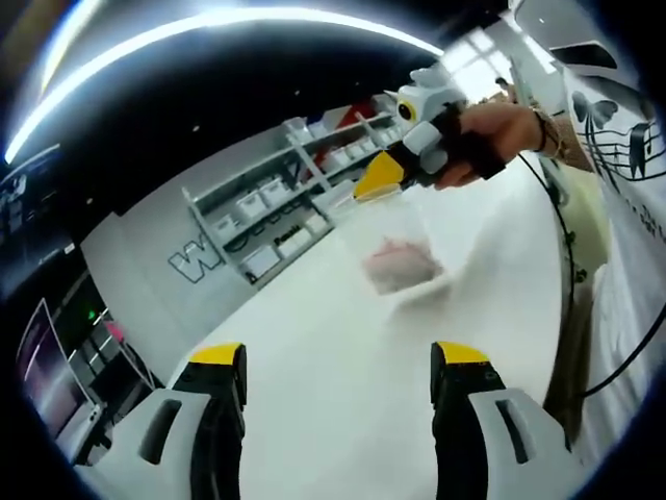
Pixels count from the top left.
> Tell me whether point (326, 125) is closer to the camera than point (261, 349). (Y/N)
N
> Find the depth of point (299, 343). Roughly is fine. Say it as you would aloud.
thirty-one centimetres
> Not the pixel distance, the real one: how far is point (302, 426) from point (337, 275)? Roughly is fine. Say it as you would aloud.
thirty-six centimetres
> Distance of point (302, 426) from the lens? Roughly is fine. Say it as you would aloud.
fifteen centimetres
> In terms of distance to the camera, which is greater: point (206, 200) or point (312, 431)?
point (206, 200)
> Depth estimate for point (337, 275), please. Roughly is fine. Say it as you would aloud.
forty-nine centimetres
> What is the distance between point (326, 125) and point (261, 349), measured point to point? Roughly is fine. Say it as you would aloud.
four hundred fifty-two centimetres
